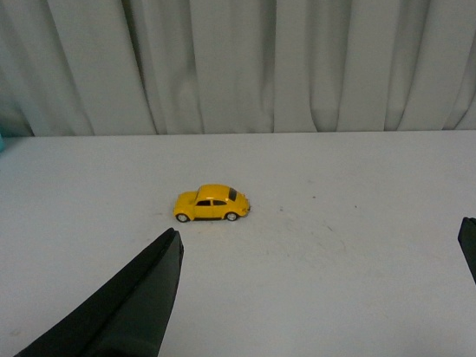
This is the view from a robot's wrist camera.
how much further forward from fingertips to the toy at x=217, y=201 28.8 cm
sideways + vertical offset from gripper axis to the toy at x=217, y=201 8.9 cm to the left, then 21.5 cm down
